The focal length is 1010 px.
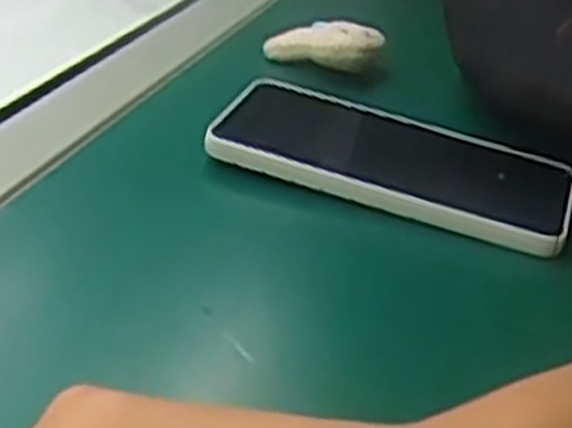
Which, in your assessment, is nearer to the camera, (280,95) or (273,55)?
(280,95)

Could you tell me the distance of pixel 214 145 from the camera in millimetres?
458

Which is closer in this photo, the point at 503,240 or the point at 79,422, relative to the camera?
the point at 79,422

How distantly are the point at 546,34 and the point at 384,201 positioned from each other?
0.120 metres

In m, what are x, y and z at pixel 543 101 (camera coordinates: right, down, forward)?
(0.125, -0.055, 0.481)

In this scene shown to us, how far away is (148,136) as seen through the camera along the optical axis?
472mm

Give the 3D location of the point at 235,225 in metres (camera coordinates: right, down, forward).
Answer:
(-0.022, 0.005, 0.449)

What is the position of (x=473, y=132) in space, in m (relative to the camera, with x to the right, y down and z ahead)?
(0.094, -0.041, 0.502)

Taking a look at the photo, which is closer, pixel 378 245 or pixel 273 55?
pixel 378 245

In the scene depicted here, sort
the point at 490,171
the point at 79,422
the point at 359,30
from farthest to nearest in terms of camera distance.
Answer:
the point at 359,30, the point at 490,171, the point at 79,422

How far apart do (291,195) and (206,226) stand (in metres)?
0.040

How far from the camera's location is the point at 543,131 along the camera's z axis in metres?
0.480

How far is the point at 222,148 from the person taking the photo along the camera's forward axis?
0.456m

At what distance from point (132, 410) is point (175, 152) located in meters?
0.283

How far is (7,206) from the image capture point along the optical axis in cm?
41.8

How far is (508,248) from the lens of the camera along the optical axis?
1.420ft

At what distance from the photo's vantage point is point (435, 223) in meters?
0.440

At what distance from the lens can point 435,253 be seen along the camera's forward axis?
0.439 meters

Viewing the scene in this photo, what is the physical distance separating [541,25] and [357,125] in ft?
0.335

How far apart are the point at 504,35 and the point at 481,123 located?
4.4cm

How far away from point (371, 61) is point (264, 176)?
0.142 metres

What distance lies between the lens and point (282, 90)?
1.691 ft

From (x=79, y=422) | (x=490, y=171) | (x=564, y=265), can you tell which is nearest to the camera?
(x=79, y=422)
